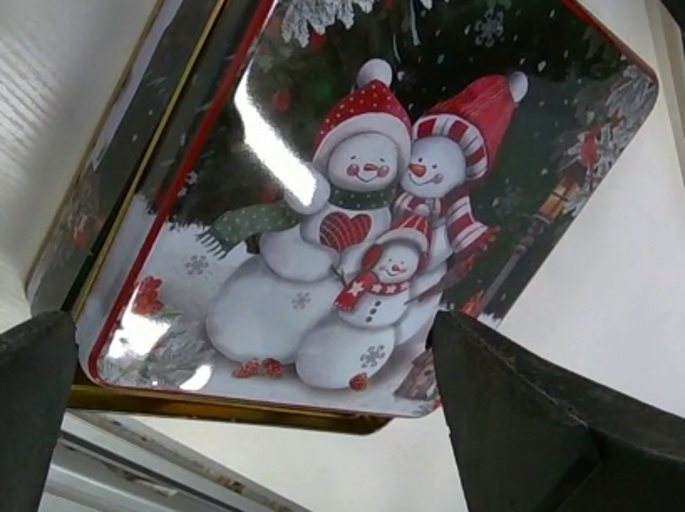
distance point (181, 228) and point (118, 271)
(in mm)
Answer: 22mm
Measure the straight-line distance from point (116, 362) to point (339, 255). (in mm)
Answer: 77mm
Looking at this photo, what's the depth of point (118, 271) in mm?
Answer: 176mm
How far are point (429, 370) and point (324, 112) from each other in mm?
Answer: 136mm
